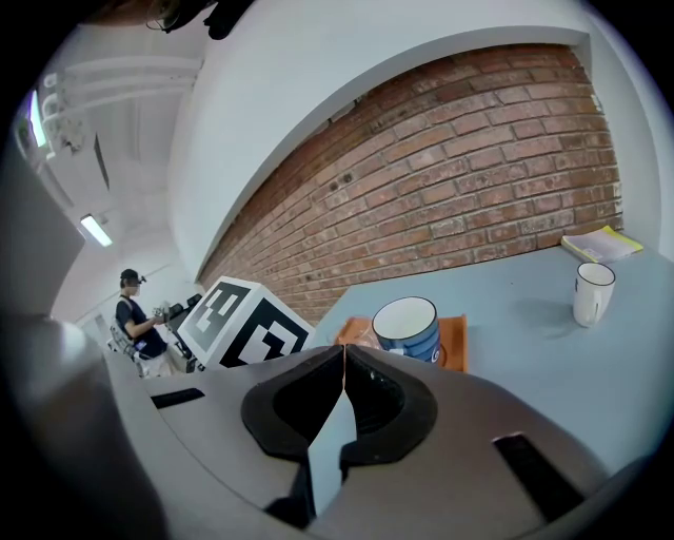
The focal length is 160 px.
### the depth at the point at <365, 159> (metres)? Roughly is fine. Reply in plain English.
The point at <365, 159> sits 0.49 m from the camera.

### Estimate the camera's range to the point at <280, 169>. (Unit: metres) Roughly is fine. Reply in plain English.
The distance from the camera to the point at <280, 169> is 0.67 m.

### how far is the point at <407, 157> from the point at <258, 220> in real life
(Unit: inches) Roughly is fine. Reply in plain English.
The point at <258, 220> and the point at <407, 157> are 35 in apart.

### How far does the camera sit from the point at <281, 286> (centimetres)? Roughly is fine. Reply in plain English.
The depth of the point at <281, 286> is 109 cm.

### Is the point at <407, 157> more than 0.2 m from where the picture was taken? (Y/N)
Y

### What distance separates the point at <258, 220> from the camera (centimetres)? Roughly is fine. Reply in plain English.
In camera coordinates, the point at <258, 220> has a depth of 91 cm.

